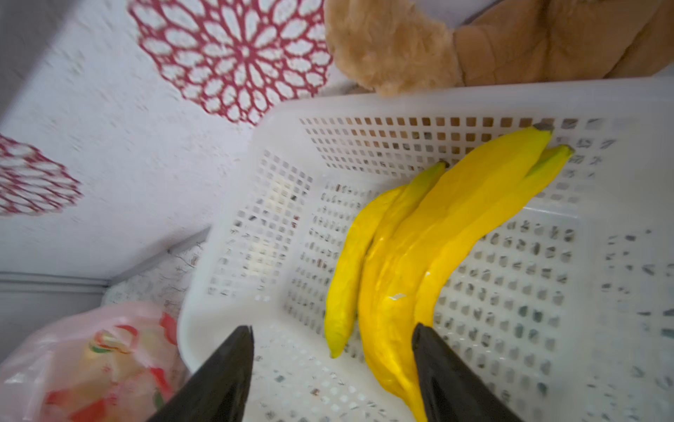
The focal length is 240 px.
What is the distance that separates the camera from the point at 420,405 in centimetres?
16.5

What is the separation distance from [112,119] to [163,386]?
0.333 metres

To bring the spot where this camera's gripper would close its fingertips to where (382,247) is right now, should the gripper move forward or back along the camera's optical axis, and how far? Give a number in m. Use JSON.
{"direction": "forward", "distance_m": 0.120}

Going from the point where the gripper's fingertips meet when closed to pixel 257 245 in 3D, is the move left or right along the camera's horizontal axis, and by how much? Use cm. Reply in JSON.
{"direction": "left", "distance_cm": 9.5}

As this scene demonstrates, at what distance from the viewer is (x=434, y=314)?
0.222 meters

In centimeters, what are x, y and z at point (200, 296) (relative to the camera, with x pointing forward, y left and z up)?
(25.1, 14.2, -9.0)

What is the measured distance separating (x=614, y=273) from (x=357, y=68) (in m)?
0.231

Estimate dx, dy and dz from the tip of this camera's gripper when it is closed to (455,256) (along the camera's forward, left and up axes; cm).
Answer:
(8.8, -9.4, 1.4)

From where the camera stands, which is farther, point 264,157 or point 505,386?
point 264,157

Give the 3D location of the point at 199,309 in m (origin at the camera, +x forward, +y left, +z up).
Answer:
(0.247, 0.141, -0.101)

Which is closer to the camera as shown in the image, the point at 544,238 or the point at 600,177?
the point at 600,177

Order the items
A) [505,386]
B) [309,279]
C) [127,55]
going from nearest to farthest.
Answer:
[505,386], [127,55], [309,279]

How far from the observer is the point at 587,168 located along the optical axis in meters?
0.165

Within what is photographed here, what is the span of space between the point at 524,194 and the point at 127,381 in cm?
51.5

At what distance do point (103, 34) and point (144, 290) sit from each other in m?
0.492

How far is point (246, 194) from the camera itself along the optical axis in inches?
10.84

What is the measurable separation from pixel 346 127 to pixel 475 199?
0.435 ft

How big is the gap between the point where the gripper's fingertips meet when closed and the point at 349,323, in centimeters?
15.6

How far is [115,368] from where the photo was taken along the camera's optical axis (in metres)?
0.338

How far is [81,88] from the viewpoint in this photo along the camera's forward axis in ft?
0.744

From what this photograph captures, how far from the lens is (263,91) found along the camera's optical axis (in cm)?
26.4

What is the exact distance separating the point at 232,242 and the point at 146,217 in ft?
0.886

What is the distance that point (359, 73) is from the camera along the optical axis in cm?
17.4

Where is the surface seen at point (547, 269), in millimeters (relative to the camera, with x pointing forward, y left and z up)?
(190, -173, -47)

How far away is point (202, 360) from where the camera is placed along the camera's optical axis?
0.231 m

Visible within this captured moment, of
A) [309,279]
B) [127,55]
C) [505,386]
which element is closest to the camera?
[505,386]

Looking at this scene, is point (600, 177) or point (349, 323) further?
point (349, 323)
